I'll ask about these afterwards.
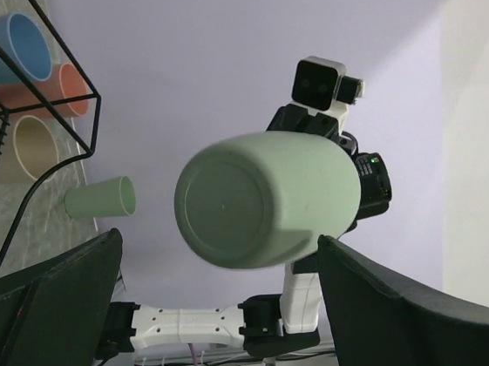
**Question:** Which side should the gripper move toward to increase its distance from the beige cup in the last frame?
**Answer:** right

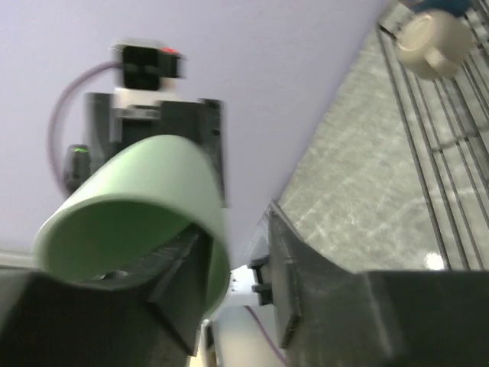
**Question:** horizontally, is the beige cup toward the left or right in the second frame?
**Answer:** right

